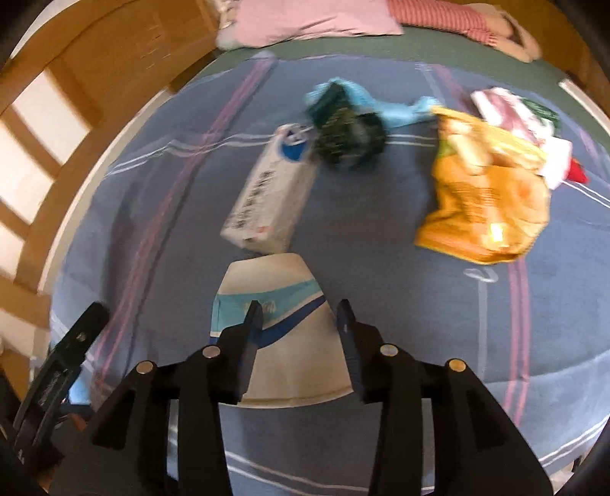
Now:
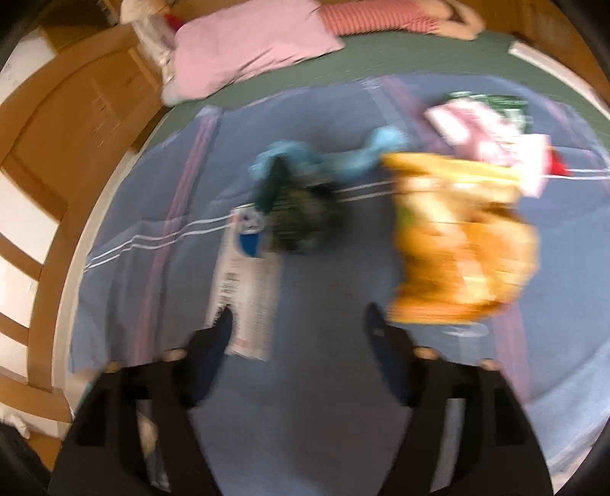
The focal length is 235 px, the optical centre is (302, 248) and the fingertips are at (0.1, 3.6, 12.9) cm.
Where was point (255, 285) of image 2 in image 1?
[289, 184]
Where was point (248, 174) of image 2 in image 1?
[301, 101]
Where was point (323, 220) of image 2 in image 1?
[369, 141]
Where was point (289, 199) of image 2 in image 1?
[344, 116]
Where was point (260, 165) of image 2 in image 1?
[317, 91]
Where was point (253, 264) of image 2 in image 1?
[292, 168]
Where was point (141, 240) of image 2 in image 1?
[175, 147]
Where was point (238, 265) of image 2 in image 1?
[277, 167]
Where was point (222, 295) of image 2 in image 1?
[254, 190]
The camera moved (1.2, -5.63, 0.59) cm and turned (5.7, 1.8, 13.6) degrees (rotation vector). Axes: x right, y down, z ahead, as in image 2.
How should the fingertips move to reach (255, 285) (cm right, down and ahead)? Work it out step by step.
In image 1: (289, 184)
Lens distortion: small
Without the rotation = (289, 184) rotated by (-5.7, -1.8, -13.6) degrees = (270, 214)
Disparity in y = 214 − 285 = -71 px
Pixels from centre = 214 − 248 = -34 px
Depth = (focal length × move down − pixels from centre × move ahead) / disparity = (235 × (-5.63) − (-34) × 0.59) / (-71) = (-1323.05 − (-20.06)) / (-71) = -1302.99 / (-71) = 18.4 cm
Right of the camera = (x − centre x) × depth / focal length = (255 − 302) × 18.4 / 235 = -3.7 cm
Down from the camera = (y − centre y) × depth / focal length = (285 − 248) × 18.4 / 235 = 2.9 cm
Offset = (right, down, depth) − fingertips = (-3.7, 2.9, 18.4) − (0.1, 3.6, 12.9) = (-3.8, -0.7, 5.5) cm
If I closed now, would that point be between the fingertips? no
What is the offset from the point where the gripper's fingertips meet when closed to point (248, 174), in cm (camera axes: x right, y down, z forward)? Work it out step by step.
In image 1: (301, 101)
Lens distortion: too large to triangulate
Depth ≈ 27.4 cm
Right of the camera ≈ -6.6 cm
Down from the camera ≈ -9.1 cm
Offset = (right, down, depth) − fingertips = (-6.6, -9.1, 27.4) − (0.1, 3.6, 12.9) = (-6.7, -12.7, 14.5) cm
If I closed now, would that point be between the fingertips? no
